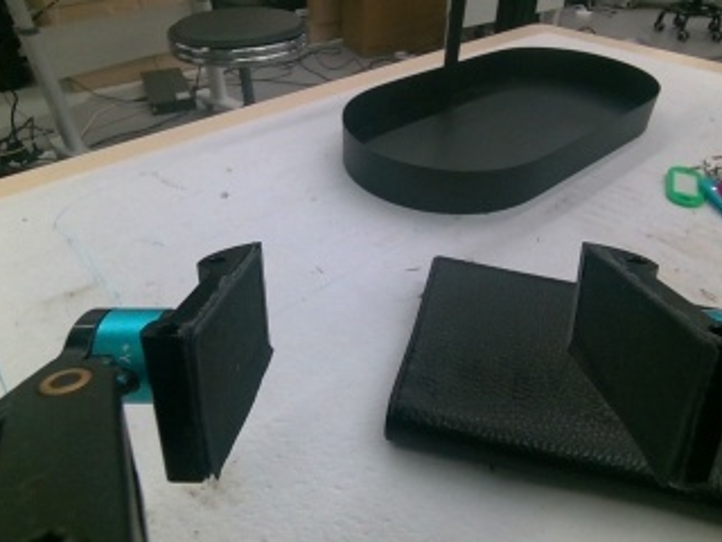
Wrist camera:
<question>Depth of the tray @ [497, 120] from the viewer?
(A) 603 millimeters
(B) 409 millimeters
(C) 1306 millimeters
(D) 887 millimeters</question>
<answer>B</answer>
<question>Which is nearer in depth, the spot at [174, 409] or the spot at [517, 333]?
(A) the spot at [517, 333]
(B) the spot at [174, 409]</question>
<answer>B</answer>
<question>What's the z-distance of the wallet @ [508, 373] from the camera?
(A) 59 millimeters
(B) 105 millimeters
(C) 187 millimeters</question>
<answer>C</answer>
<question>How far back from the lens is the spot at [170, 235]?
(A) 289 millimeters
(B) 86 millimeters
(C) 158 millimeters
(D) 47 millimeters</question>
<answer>A</answer>
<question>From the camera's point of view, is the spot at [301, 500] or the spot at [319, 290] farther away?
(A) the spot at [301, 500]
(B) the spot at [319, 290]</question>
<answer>B</answer>
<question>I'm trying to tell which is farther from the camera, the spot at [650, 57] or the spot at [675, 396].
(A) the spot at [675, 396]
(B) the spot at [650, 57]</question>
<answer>B</answer>
